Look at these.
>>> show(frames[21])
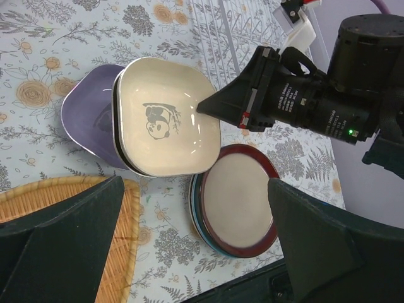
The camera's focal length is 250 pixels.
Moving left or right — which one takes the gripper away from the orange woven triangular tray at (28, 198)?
right
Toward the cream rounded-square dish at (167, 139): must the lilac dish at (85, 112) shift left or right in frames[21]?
right
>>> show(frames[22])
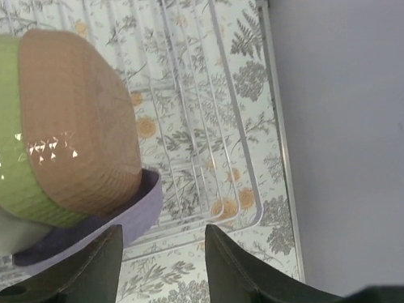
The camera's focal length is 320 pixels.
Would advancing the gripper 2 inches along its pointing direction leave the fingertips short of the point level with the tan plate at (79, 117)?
Yep
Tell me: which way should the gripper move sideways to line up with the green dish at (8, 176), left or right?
left
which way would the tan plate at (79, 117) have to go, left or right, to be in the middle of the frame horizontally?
right
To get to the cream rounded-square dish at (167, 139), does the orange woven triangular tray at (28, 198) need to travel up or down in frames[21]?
up
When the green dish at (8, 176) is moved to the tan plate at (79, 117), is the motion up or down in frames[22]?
up
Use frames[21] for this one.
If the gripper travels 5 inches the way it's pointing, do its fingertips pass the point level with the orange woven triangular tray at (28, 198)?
Yep
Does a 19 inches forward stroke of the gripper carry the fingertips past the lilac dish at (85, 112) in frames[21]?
Yep
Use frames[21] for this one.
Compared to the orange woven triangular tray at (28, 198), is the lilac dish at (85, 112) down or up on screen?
up
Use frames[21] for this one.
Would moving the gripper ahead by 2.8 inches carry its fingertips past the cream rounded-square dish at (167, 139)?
Nope
